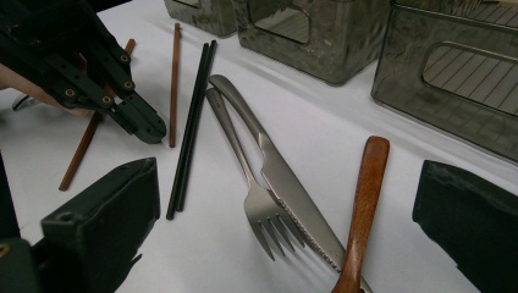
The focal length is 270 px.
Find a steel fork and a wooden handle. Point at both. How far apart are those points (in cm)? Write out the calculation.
Steel fork: pixel (259, 203), depth: about 17.2 cm
Wooden handle: pixel (363, 202), depth: about 15.8 cm
Difference in the image plane: about 6.2 cm
Depth difference = 17.2 - 15.8 = 1.4 cm
Total distance = sqrt(difference in the image plane^2 + depth difference^2) = sqrt(6.2^2 + 1.4^2) = 6.4 cm
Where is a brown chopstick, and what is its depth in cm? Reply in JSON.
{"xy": [174, 86], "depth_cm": 28.3}
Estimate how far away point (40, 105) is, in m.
0.298
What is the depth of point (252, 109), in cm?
24.1
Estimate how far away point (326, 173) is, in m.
0.183
